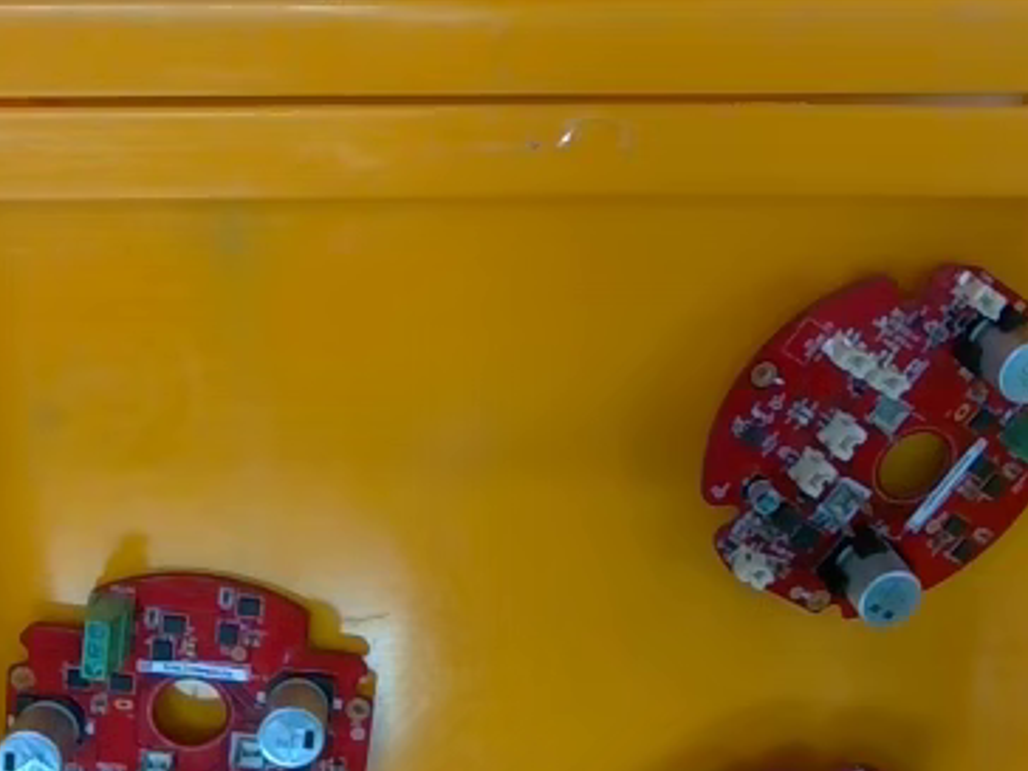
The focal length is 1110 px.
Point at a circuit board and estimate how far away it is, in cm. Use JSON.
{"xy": [235, 642], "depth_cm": 27.7}
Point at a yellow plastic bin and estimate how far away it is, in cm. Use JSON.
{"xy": [439, 227], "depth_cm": 24.6}
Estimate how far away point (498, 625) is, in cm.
28.3
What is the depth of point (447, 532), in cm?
27.3
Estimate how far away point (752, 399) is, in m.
0.25
